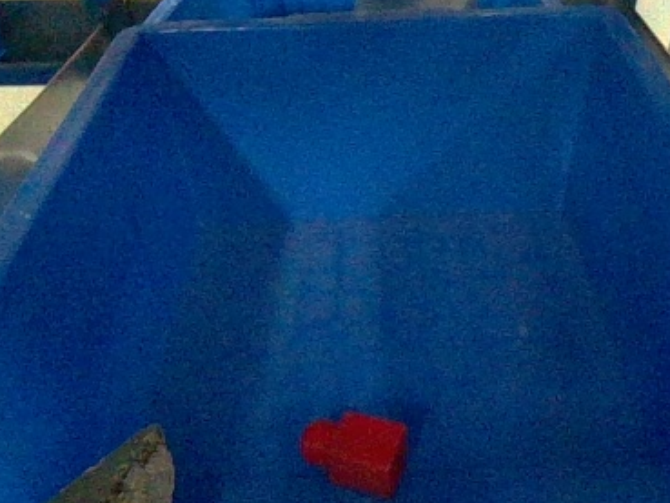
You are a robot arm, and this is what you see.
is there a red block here yes
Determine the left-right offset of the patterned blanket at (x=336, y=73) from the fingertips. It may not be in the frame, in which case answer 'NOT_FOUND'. NOT_FOUND
